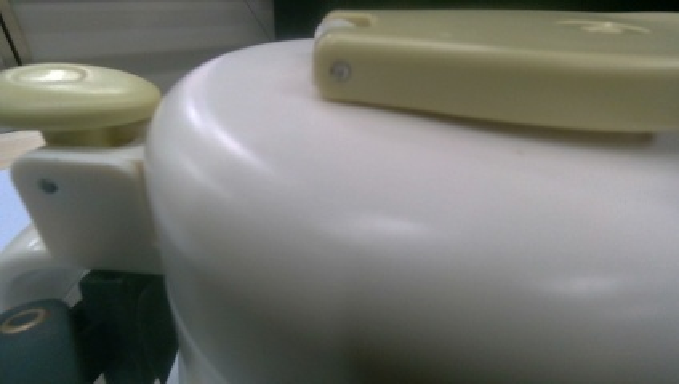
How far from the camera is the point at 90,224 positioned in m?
0.065

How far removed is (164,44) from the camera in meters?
1.204

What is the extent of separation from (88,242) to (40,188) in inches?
0.50

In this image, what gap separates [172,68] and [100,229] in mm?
1401

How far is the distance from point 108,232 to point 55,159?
0.016 metres

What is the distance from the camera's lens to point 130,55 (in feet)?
3.790

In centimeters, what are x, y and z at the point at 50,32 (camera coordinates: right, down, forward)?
(-83.9, -46.3, 100.4)

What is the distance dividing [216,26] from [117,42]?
34.2cm

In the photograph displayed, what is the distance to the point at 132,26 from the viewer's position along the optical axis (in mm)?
1119

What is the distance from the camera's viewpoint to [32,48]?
996 millimetres

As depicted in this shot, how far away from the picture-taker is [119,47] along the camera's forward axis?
1124mm

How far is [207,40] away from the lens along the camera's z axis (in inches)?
50.96

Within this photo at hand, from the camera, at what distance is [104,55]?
3.644 ft

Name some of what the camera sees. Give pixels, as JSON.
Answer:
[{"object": "pale yellow bar", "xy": [495, 69]}, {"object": "round yellow knob", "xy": [76, 88]}, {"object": "lid", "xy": [401, 240]}]

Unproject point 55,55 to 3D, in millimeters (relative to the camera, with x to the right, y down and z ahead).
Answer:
(-850, -410, 1033)
